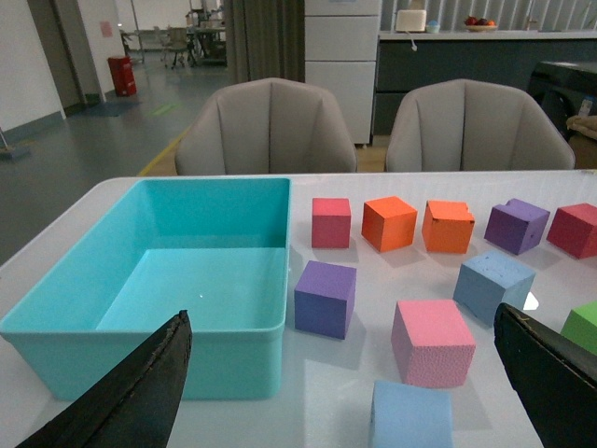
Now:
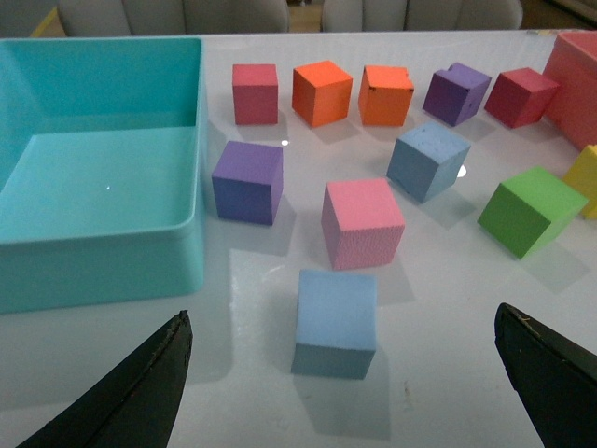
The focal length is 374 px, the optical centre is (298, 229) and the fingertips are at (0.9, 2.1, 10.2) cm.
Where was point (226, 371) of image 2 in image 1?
out of view
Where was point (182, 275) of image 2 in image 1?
[263, 378]
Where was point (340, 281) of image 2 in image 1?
[415, 395]
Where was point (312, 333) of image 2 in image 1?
[388, 444]
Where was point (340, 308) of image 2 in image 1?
[416, 421]
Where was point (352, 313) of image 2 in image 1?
[428, 429]
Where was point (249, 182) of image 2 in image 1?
[327, 297]
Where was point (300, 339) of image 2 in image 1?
out of view
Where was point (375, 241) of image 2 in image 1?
[446, 359]
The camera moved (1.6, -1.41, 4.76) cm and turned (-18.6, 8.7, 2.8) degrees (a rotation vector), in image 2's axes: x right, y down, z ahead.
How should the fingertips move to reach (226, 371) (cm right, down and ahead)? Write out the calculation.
Match in image 1: out of view, so can't triangulate
Depth by eye ~ 29.3 cm
Right of the camera = (x - centre x) * depth / focal length = (226 - 298) * 29.3 / 374 = -5.6 cm
Down from the camera = (y - centre y) * depth / focal length = (371 - 229) * 29.3 / 374 = 11.1 cm
Offset = (right, down, depth) - fingertips = (-5.6, 11.1, 29.3) - (0.9, 2.1, 10.2) = (-6.5, 9.0, 19.1) cm
Between the fingers? no
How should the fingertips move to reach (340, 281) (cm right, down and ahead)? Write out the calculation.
Match in image 1: (415, 395)
Lens distortion: small
Without the rotation = (415, 395) rotated by (18.6, -8.7, -2.8) degrees = (352, 257)
Disparity in y = 257 - 281 = -24 px
Pixels from centre = 257 - 229 = 28 px
Depth = (focal length * move down - pixels from centre * move ahead) / disparity = (374 * (-1.41) - 28 * 4.76) / (-24) = (-527.34 - 133.28) / (-24) = -660.62 / (-24) = 27.5 cm
Right of the camera = (x - centre x) * depth / focal length = (340 - 298) * 27.5 / 374 = 3.1 cm
Down from the camera = (y - centre y) * depth / focal length = (281 - 229) * 27.5 / 374 = 3.8 cm
Offset = (right, down, depth) - fingertips = (3.1, 3.8, 27.5) - (0.9, 2.1, 10.2) = (2.2, 1.7, 17.3) cm
Between the fingers? no
